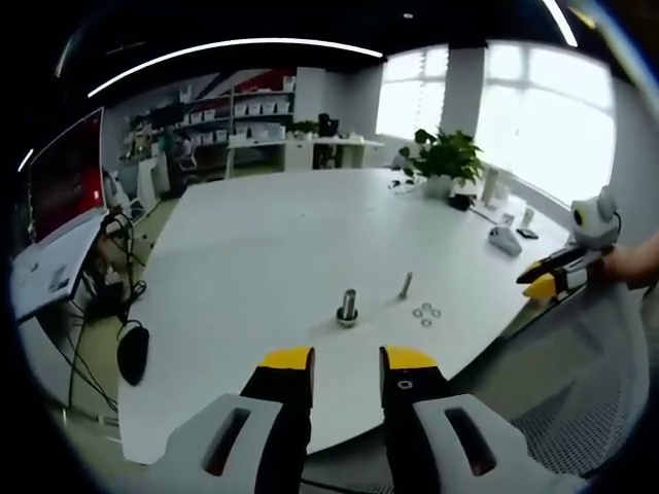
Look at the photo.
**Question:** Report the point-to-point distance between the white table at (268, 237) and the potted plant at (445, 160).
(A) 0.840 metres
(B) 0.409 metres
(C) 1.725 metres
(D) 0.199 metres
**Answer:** A

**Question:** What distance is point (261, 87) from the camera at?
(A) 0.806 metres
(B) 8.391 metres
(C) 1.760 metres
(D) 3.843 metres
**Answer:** D

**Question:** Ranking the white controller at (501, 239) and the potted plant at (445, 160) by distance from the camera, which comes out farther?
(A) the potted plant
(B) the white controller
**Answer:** A

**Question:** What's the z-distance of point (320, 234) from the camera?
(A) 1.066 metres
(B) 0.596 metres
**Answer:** B

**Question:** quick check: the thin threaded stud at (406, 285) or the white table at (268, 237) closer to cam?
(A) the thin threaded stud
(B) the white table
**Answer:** A

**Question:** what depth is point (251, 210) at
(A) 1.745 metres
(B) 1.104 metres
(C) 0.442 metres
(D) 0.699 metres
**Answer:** D

